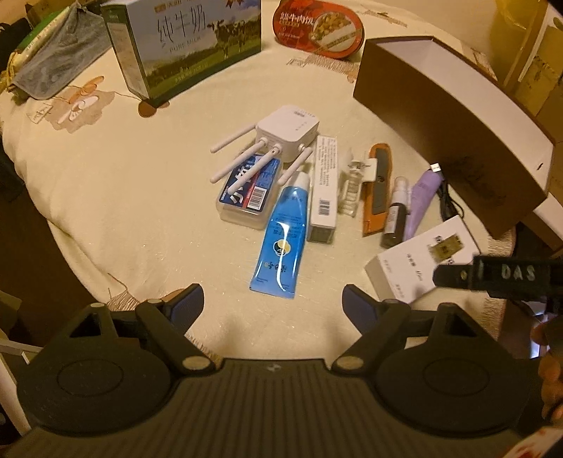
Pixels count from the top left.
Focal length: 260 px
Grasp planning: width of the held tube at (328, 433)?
I don't see any held tube in this image.

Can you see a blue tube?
Yes.

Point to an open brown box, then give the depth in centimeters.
(450, 116), 27.3 cm

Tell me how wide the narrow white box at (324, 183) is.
Roughly 2.7 cm.

